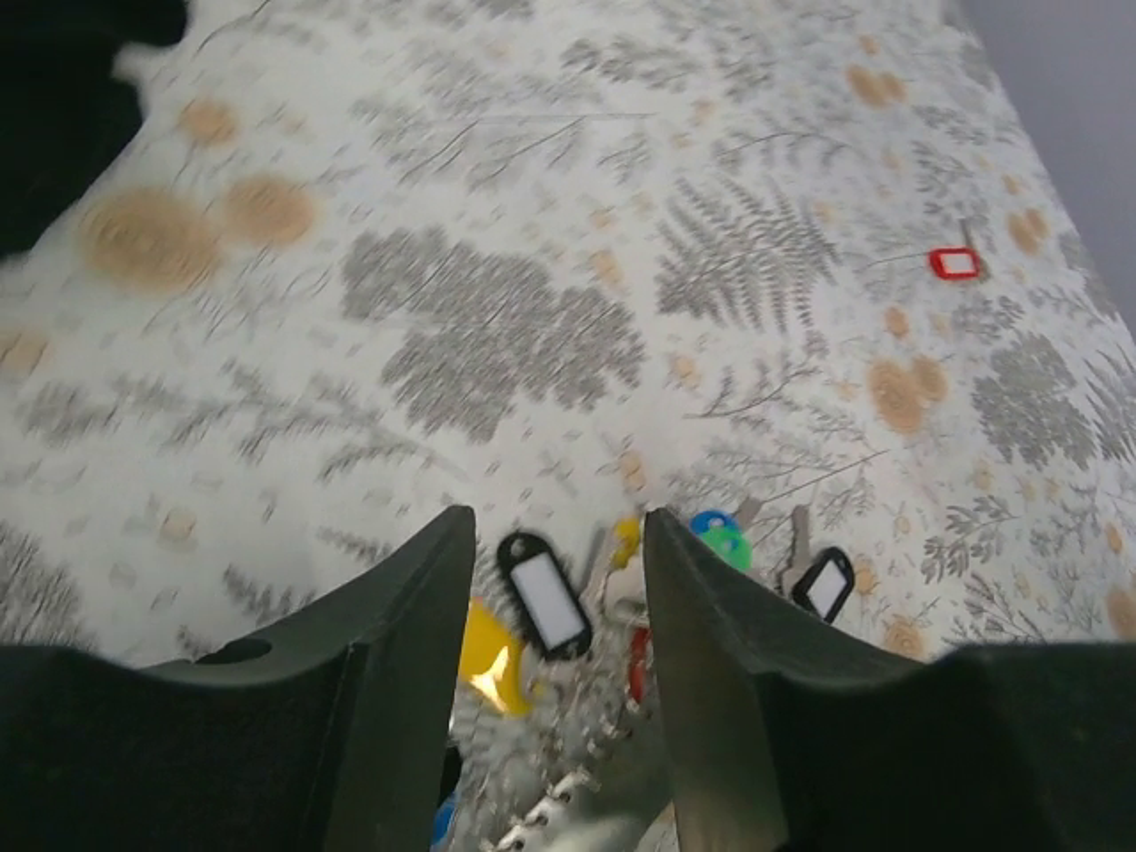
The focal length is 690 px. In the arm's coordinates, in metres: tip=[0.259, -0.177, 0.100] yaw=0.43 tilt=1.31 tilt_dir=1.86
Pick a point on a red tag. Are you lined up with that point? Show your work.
Red tag: pixel (955, 265)
Going straight down, the gripper lands at: (418, 589)
Error right in the image ≈ 0.351 m
Error up in the image ≈ 0.249 m
Image right, in the arm's axes = (cos(yaw), sin(yaw)) = (cos(0.43), sin(0.43)) = (0.909, 0.417)
Image up, in the arm's axes = (-sin(yaw), cos(yaw)) = (-0.417, 0.909)
Move = error right × image right + error up × image up = 0.351 × (0.909, 0.417) + 0.249 × (-0.417, 0.909) = (0.215, 0.373) m
Target = tip + move = (0.259, -0.177) + (0.215, 0.373) = (0.474, 0.196) m
Distance to move = √(0.215² + 0.373²) = 0.431 m
Lined up (within 0.02 m)? 0.431 ≥ 0.02, so no
